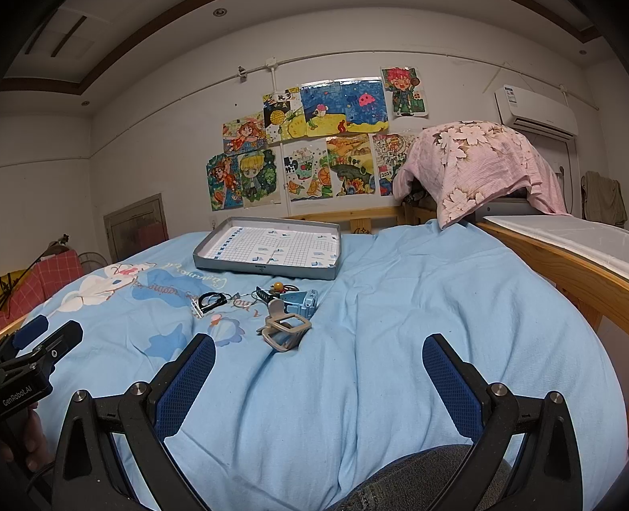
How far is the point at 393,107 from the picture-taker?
4.064 ft

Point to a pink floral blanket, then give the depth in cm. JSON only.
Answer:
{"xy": [479, 168], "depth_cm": 55.9}

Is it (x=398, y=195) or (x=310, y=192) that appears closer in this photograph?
(x=398, y=195)

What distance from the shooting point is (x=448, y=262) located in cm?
38.0

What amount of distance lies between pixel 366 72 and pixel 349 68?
0.362 feet

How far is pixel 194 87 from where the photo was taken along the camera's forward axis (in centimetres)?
138.5

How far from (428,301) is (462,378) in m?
0.265

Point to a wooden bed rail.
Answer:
(555, 260)

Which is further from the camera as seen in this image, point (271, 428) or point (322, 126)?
point (322, 126)

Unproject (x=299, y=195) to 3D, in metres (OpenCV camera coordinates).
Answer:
(-0.090, -0.366, 1.472)

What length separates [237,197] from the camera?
5.050 feet

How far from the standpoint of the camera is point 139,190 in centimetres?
167.2

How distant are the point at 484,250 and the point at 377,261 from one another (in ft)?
0.750

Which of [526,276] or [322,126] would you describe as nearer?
[526,276]

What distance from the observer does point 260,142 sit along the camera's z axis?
142.5 centimetres

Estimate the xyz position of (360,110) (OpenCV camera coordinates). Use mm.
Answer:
(269, -868, 1280)

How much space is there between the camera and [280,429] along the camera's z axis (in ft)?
0.567

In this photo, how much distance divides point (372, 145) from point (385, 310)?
1261 mm

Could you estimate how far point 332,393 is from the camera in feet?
0.689

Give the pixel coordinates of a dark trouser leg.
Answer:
(415,484)
